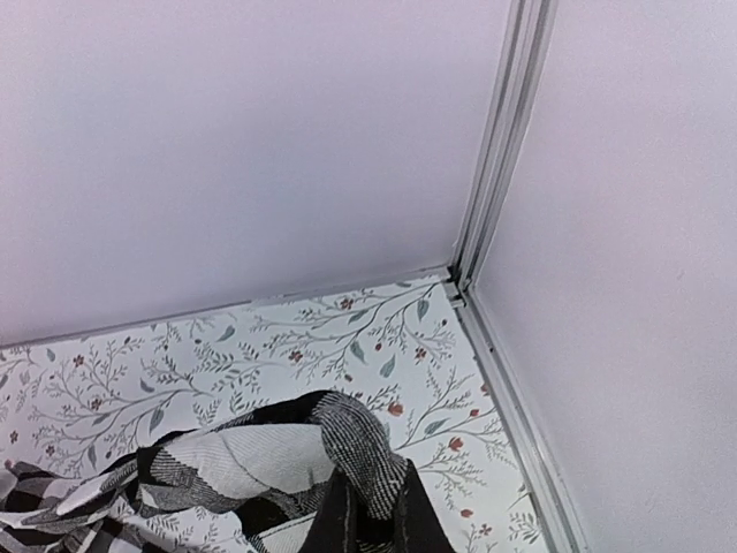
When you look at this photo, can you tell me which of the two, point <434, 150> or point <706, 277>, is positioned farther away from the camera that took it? It would be point <434, 150>.
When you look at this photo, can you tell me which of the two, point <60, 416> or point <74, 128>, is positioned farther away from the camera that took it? It would be point <60, 416>.
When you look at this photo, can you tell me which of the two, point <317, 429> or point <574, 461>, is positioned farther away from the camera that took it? It would be point <574, 461>.
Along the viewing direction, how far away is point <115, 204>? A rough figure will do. Point <115, 204> sits about 33 centimeters away.
